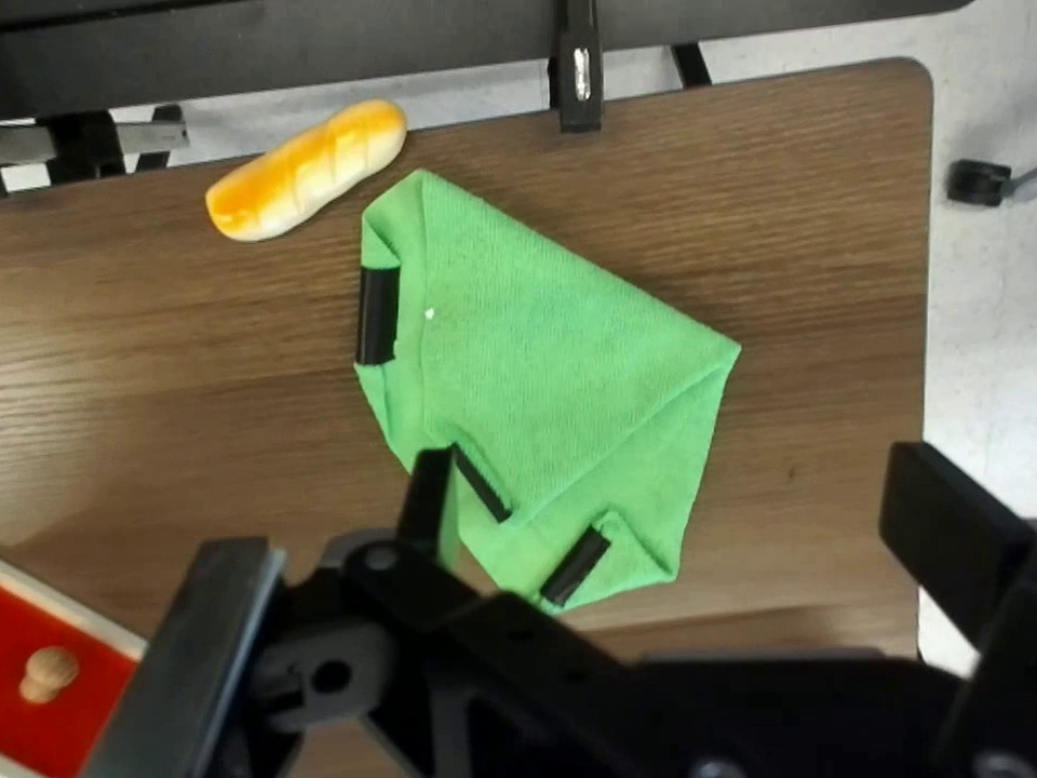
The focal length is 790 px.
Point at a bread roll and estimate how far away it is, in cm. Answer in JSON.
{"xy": [273, 192], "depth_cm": 36.6}
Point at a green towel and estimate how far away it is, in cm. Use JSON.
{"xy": [547, 371], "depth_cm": 39.7}
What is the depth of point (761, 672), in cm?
9.3
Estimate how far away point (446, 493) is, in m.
0.14
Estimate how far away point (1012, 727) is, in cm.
7.3
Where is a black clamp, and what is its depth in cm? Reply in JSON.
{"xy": [576, 66], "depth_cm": 34.3}
